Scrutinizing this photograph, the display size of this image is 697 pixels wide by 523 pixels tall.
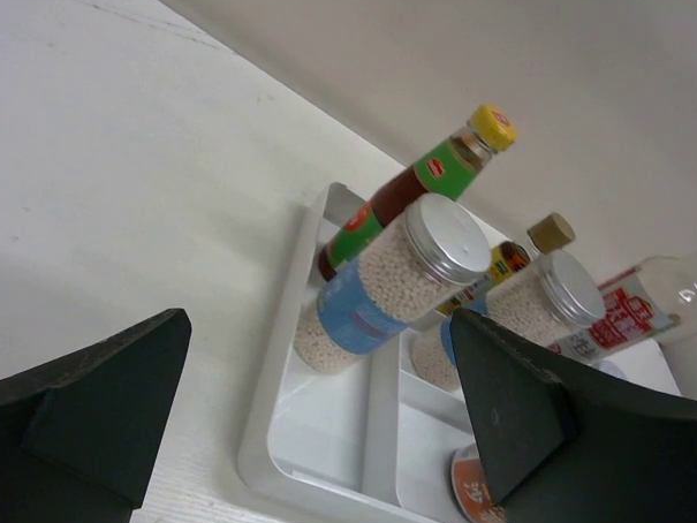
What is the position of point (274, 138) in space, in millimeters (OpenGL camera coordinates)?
(-79, 130, -477)

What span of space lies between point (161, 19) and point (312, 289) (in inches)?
13.84

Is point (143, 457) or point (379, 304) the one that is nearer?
point (143, 457)

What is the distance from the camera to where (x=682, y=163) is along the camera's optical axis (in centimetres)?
60.8

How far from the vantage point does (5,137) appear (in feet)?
0.966

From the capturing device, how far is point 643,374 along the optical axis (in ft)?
2.307

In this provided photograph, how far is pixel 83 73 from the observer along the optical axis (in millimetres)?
369

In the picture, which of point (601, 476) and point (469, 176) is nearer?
point (601, 476)

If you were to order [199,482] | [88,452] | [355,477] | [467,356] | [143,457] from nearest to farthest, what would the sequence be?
1. [88,452]
2. [143,457]
3. [467,356]
4. [199,482]
5. [355,477]

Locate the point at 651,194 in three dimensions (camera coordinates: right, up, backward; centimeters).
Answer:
(42.8, 9.5, -64.5)

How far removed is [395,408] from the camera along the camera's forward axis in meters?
0.314

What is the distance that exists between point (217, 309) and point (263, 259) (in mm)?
68

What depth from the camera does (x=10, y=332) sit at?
23.3cm

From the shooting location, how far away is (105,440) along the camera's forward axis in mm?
95

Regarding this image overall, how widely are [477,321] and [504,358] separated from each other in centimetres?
2.4

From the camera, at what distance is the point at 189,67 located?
1.508 feet

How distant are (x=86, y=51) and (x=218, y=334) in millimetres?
286

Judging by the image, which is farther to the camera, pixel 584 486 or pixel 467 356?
pixel 467 356

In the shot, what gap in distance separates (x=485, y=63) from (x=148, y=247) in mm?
449

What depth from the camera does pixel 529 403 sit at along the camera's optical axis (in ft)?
0.300

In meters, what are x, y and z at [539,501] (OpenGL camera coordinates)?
(0.037, -0.047, -0.087)

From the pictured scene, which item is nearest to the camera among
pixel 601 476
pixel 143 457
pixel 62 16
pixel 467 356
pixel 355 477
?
pixel 601 476

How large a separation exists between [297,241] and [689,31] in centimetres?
48.8
